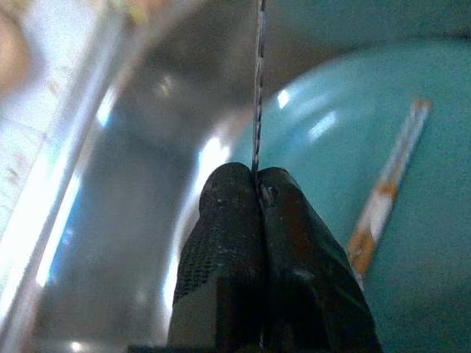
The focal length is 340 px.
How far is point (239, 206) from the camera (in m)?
0.073
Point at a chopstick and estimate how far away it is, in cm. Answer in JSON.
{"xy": [387, 190], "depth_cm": 20.3}
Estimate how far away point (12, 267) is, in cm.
35.2
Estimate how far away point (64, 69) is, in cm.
42.6
